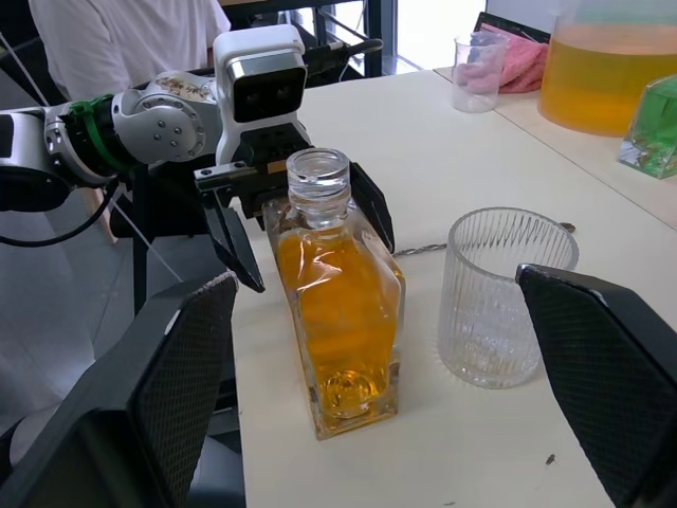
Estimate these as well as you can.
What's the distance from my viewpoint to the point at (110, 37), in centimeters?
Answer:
82.8 cm
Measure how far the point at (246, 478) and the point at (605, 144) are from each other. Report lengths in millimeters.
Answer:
529 mm
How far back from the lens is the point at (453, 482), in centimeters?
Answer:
21.6 cm
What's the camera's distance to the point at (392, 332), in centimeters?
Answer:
20.0 cm
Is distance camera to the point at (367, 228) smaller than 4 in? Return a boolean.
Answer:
false
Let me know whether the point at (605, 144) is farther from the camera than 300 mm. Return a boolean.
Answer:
true
